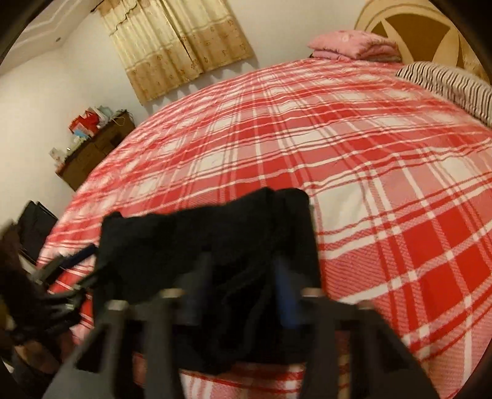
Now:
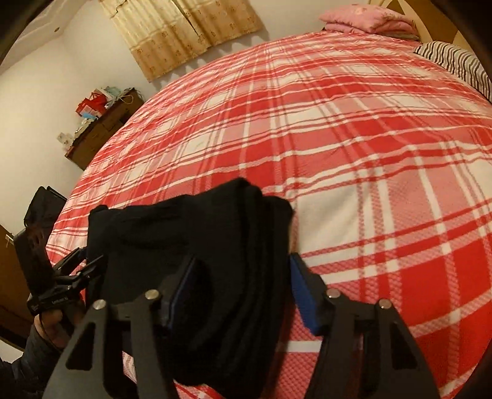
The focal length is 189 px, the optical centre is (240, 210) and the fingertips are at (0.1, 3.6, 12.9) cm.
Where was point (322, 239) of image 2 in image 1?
[341, 219]
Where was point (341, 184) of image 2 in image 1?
[347, 182]
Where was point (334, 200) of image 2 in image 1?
[345, 192]
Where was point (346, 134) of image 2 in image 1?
[344, 150]
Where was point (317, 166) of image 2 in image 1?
[326, 173]
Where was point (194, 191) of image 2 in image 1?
[219, 199]
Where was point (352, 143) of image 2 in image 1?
[350, 156]
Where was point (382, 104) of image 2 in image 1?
[369, 126]
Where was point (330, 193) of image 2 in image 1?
[340, 188]
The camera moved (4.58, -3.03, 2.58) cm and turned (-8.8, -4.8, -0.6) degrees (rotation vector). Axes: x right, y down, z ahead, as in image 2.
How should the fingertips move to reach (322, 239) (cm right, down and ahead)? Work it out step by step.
In image 1: (341, 219)
Lens distortion: noticeable, but triangulation still works here
Without the rotation = (341, 219) rotated by (8.8, 4.8, 0.6) degrees = (363, 191)
Shift in y = 191 - 239 = -48 px
Pixels from centre = 191 - 210 = -19 px
Depth = (focal length · move down - pixels from centre · move ahead) / shift = (189 · (-3.03) - (-19) · 2.58) / (-48) = (-572.67 - (-49.02)) / (-48) = -523.65 / (-48) = 10.9 cm
Right of the camera ≈ 5.1 cm
Down from the camera ≈ 1.8 cm
Offset = (right, down, depth) - fingertips = (5.1, 1.8, 10.9) - (0.1, 3.6, 12.9) = (5.0, -1.8, -2.0) cm
Between the fingers? no
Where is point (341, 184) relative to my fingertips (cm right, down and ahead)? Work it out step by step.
In image 1: (347, 182)
Lens distortion: too large to triangulate
Depth by eye ≈ 12.4 cm
Right of the camera ≈ 7.4 cm
Down from the camera ≈ -1.9 cm
Offset = (right, down, depth) - fingertips = (7.4, -1.9, 12.4) - (0.1, 3.6, 12.9) = (7.3, -5.5, -0.5) cm
Between the fingers? no
